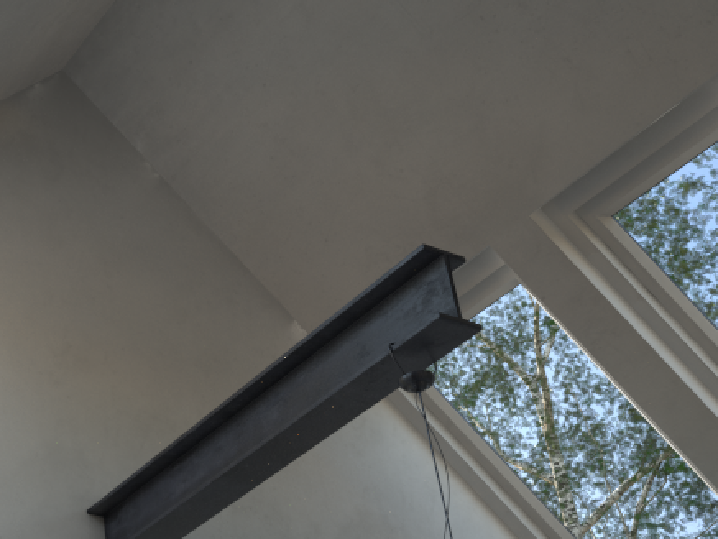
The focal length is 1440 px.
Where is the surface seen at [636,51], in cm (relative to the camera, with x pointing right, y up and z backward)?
(80, 63, -474)

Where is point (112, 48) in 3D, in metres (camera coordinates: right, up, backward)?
(-0.90, 0.83, -5.45)

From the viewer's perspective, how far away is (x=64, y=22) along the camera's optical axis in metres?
5.07

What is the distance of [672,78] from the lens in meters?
4.74

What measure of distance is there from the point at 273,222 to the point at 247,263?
0.23m

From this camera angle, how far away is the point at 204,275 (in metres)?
5.47

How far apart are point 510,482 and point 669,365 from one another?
91 centimetres

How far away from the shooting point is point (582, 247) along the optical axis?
5.19m

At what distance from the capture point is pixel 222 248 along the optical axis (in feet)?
18.4

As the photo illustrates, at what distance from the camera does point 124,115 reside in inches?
219

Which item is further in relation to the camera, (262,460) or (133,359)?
(133,359)

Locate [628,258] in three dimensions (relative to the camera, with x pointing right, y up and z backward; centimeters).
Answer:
(87, 2, -520)

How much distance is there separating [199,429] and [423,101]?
1510 millimetres

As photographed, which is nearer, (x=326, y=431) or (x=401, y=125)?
(x=326, y=431)

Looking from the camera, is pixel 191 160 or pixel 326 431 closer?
pixel 326 431

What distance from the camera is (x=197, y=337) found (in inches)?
207

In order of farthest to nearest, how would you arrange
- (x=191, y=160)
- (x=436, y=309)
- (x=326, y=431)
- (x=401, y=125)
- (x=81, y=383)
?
(x=191, y=160) > (x=401, y=125) > (x=81, y=383) > (x=326, y=431) > (x=436, y=309)

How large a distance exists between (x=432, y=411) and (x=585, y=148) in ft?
4.33

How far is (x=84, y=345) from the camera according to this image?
4.87 meters

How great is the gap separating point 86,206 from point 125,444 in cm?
98

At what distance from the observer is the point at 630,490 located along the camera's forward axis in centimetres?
565

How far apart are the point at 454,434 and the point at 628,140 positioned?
4.75 feet

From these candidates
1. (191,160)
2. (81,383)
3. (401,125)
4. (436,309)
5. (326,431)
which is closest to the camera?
(436,309)
